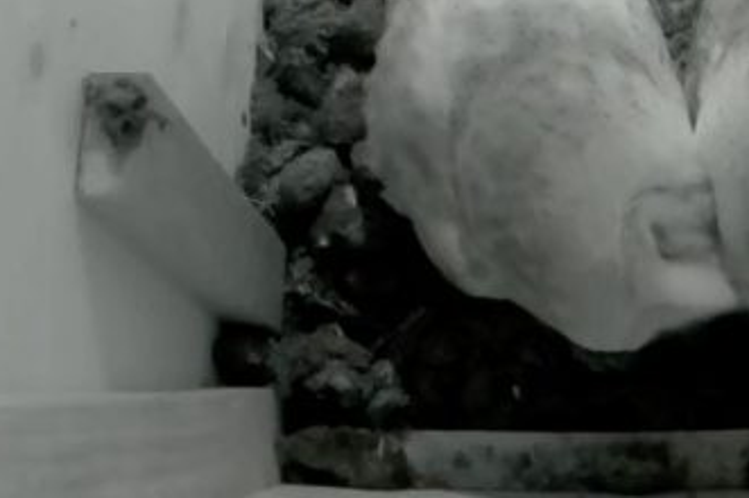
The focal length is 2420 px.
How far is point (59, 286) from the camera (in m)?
1.35
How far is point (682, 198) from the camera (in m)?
1.49
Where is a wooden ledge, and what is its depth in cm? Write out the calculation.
Location: (175, 200)
Endpoints: (84, 84), (277, 324)
Apparent span = sqrt((277 - 84)**2 + (324 - 84)**2) = 308 px
Physical span ~ 19.0 cm
Distance = focal length * physical span / apparent span = 2420 * 19.0 / 308 = 149.3 cm
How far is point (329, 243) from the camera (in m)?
1.77
